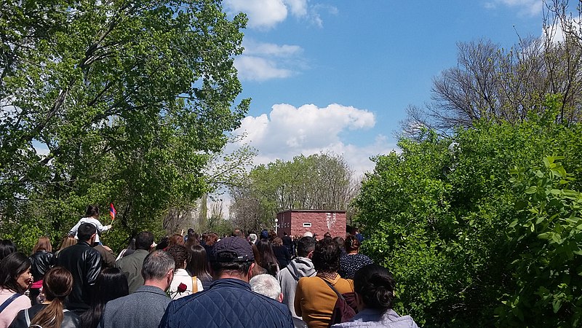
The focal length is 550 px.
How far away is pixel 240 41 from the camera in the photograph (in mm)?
24812

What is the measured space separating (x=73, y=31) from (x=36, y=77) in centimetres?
361

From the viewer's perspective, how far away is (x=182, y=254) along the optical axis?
6254 millimetres

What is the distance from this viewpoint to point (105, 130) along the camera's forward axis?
22.2 meters

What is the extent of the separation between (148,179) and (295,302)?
1858 centimetres

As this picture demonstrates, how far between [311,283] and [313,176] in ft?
219

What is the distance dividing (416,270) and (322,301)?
237cm

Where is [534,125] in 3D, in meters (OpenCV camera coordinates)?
(3.43, -0.55, 7.82)

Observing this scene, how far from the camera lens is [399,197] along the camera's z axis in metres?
8.76

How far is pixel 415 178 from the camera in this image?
859cm

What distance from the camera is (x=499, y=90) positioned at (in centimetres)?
2609

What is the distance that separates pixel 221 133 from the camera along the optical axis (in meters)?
24.6

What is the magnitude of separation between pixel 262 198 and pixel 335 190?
35.3 ft

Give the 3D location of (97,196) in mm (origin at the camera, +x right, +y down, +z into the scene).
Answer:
(-6807, 1141, 19531)

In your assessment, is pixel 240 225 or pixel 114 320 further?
pixel 240 225

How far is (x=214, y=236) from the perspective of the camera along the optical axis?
39.4ft

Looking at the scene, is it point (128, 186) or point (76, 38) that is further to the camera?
point (128, 186)

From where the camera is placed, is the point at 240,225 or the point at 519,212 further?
the point at 240,225

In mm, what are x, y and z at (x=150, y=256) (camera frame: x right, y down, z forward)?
(-1069, 699, 4207)

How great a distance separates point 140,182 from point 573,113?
17599 millimetres

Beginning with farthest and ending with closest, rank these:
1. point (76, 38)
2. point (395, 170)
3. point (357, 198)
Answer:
1. point (76, 38)
2. point (357, 198)
3. point (395, 170)

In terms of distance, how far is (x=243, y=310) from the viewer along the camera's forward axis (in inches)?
104

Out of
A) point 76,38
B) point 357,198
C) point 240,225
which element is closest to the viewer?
point 357,198
